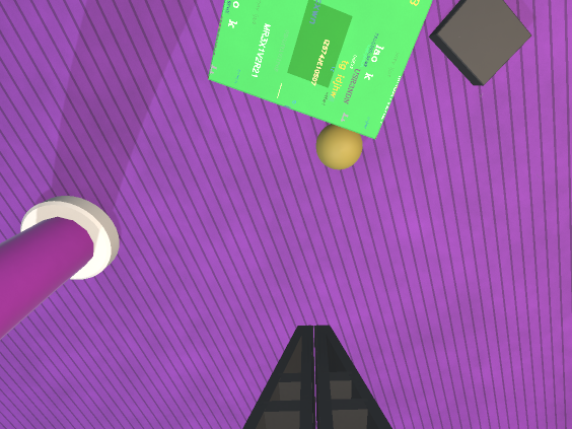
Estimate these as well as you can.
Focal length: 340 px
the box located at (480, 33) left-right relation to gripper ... Right.
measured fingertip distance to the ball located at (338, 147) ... 21 centimetres.
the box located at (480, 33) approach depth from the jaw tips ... 23 centimetres.
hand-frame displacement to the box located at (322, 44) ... 1 centimetre to the right; 10 centimetres up; 15 centimetres forward.
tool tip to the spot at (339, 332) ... 32 centimetres.
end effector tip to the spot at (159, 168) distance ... 29 centimetres.
